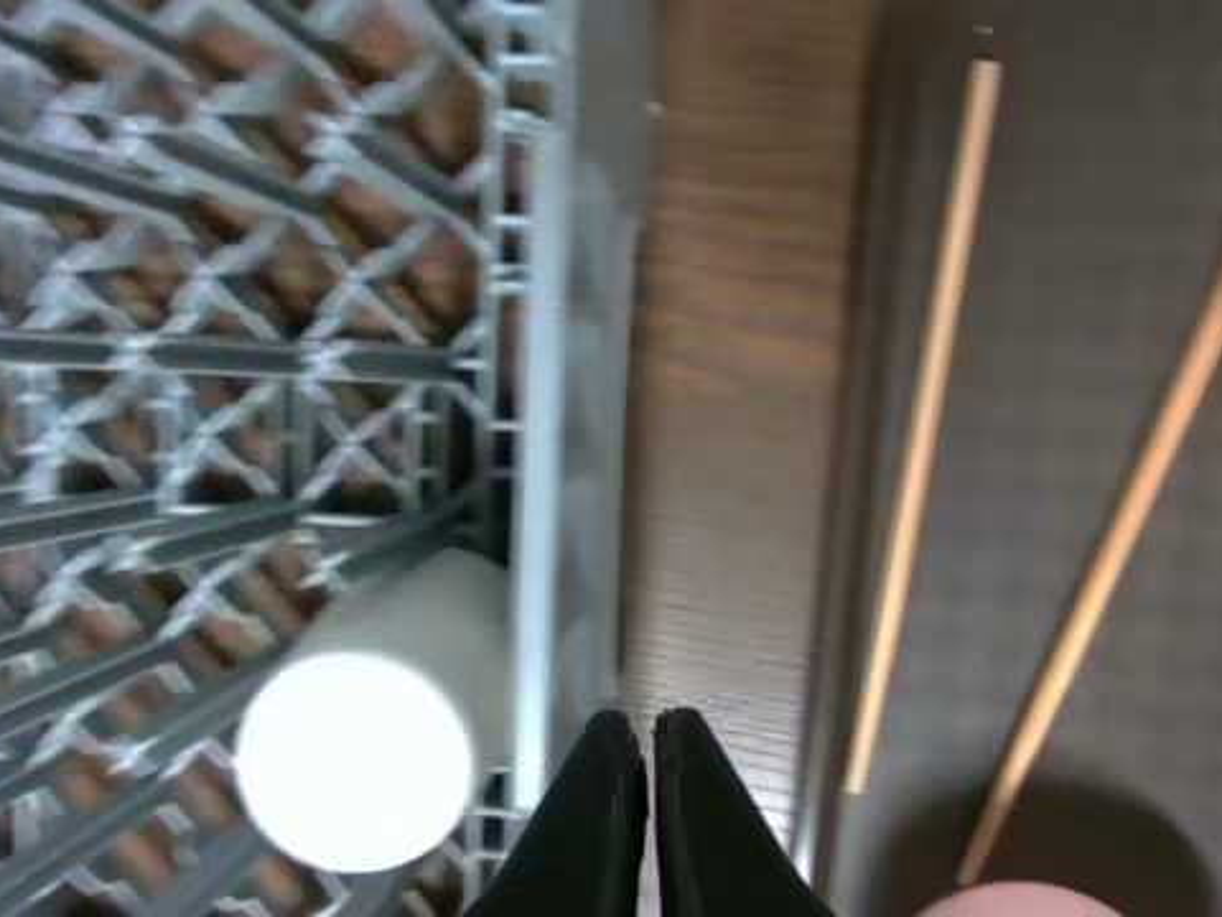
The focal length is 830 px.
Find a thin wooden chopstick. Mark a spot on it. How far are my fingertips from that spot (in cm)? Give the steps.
Where the fingertips would meet: at (624, 753), depth: about 9.5 cm
Thin wooden chopstick: at (986, 67), depth: about 25.7 cm
Forward = object depth - fingertip depth = 25.7 - 9.5 = 16.2 cm
Right of the fingertips: about 11.2 cm
Down from the fingertips: about -15.7 cm
Straight-line distance = sqrt(forward^2 + right^2 + down^2) = sqrt(16.2^2 + 11.2^2 + (-15.7)^2) = 25.2 cm
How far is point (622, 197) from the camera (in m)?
0.241
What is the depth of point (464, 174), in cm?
27.5
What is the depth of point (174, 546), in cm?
28.8
